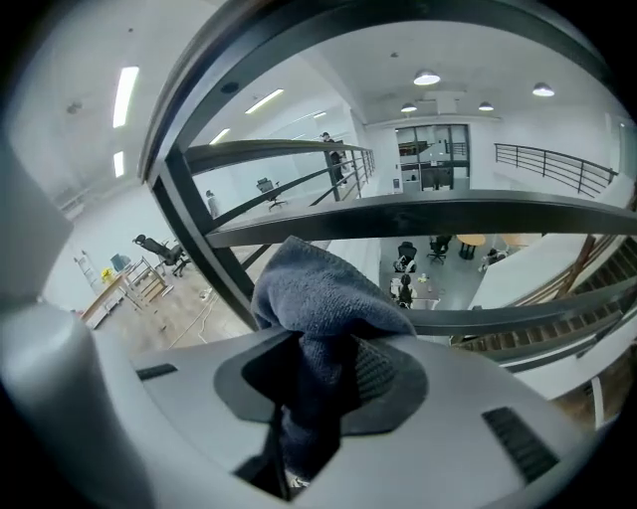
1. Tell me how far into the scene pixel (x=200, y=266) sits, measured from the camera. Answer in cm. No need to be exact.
39 centimetres
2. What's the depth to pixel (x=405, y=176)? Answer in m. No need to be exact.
6.73 metres
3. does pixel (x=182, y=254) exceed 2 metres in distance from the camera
yes
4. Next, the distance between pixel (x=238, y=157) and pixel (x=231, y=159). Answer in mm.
35 millimetres
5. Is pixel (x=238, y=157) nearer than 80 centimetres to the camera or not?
yes
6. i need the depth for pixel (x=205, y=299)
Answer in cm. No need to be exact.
151 centimetres
